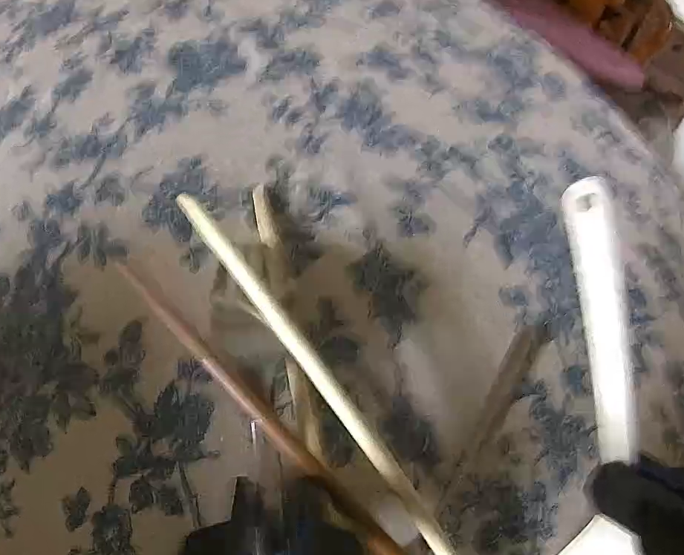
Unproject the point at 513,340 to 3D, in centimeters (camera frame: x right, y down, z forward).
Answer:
(6.8, 2.2, 17.1)

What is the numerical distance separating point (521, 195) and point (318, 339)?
5.65 inches

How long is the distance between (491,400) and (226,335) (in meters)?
0.095

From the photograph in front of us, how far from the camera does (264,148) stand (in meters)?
0.204

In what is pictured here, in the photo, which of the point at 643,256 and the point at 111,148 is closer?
the point at 111,148

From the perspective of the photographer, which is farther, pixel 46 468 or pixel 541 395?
pixel 541 395

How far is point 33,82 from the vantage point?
0.217m

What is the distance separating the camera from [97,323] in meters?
0.138

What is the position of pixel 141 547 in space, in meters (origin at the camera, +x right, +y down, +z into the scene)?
(-0.055, 0.074, 0.102)

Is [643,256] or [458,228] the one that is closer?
[458,228]

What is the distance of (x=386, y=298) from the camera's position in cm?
16.8

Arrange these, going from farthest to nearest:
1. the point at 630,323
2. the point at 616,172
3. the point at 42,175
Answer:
the point at 616,172 → the point at 630,323 → the point at 42,175

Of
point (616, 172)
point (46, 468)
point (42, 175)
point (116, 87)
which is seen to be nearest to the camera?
point (46, 468)

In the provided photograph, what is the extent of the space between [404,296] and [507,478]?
0.248 feet

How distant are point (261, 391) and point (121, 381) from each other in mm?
45

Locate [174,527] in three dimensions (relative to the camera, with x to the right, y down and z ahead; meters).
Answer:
(-0.046, 0.069, 0.108)

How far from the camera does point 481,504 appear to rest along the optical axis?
13.2cm

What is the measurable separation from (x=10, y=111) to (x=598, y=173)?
0.361 meters

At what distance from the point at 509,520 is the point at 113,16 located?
1.281 ft

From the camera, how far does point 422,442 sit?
13.9 centimetres

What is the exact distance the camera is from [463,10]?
40.4cm

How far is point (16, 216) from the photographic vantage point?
15.8 centimetres

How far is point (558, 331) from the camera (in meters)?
0.181
